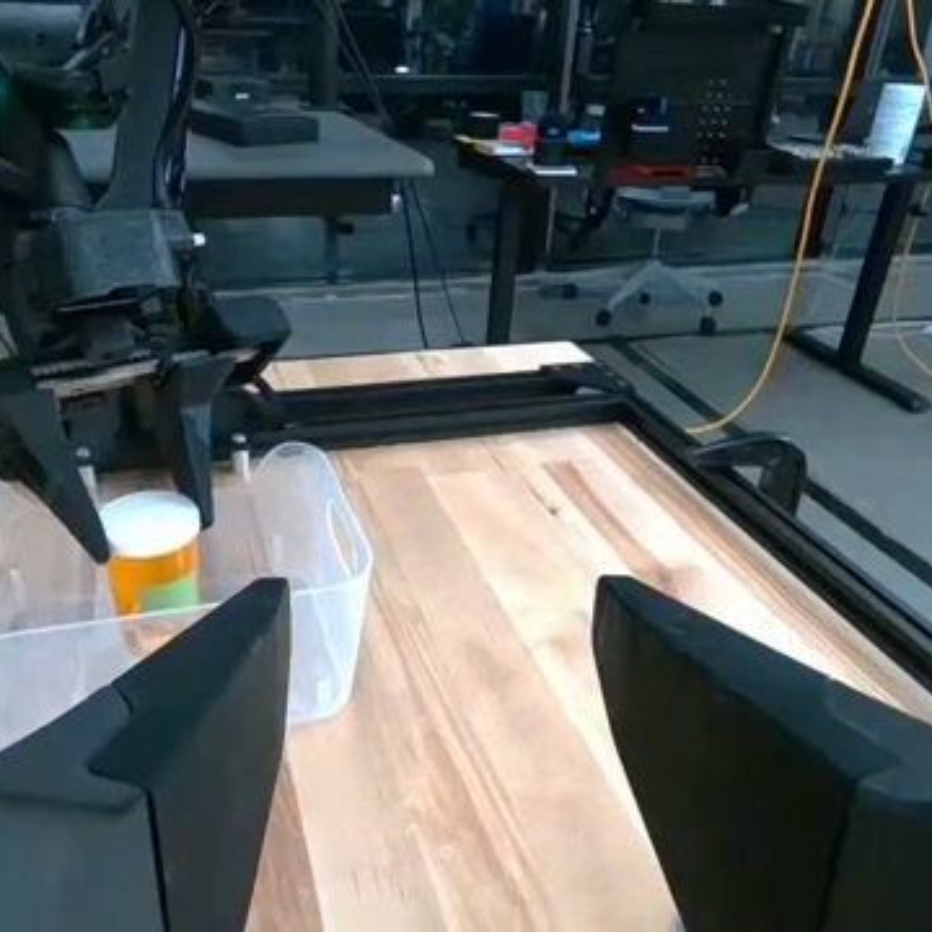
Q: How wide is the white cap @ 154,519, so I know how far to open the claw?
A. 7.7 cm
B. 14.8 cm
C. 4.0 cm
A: C
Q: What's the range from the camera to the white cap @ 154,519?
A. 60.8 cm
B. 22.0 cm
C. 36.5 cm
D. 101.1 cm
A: C
